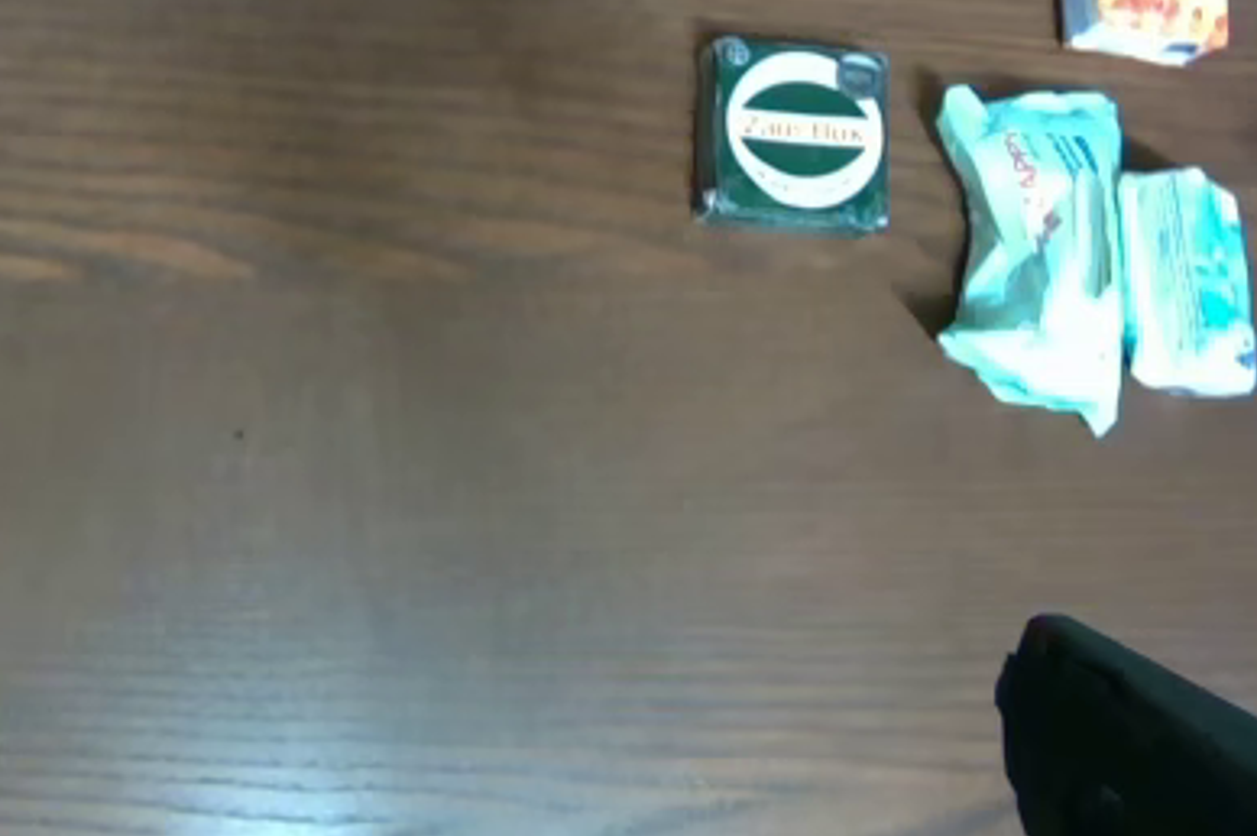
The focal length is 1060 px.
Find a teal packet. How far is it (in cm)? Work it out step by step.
Pixel: (1035, 147)
Endpoints: (1031, 95), (1031, 403)
Size in the image = 403 - 95 = 308 px
Physical size: about 11.1 cm
Depth = focal length * physical size / size in the image = 1060 * 11.1 / 308 = 38.2 cm
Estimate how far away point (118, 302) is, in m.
0.357
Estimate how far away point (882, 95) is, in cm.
37.0
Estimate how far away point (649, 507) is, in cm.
36.4
